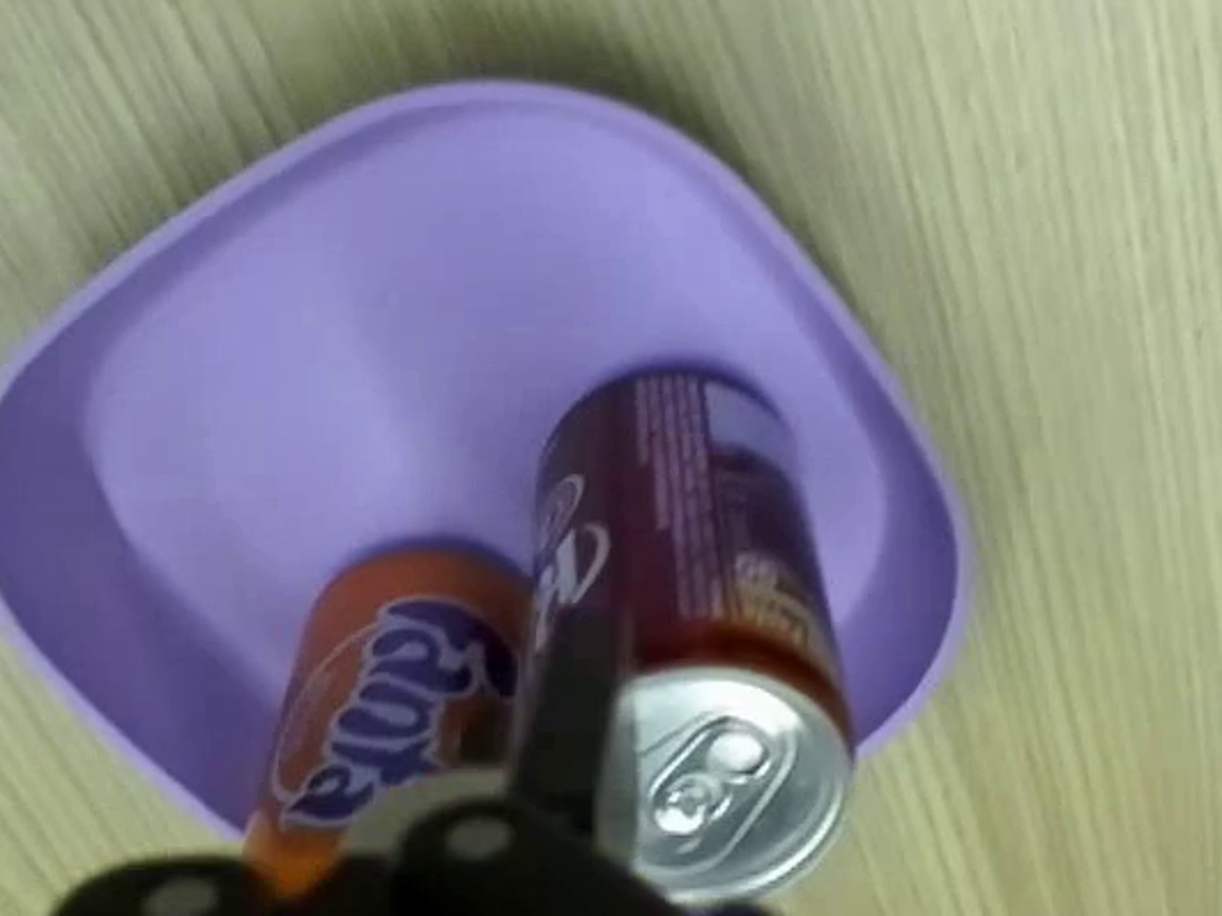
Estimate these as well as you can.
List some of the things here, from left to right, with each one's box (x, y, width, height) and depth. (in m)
orange fanta can: [246, 541, 283, 357], 0.333 m
dark red soda can: [529, 371, 325, 533], 0.306 m

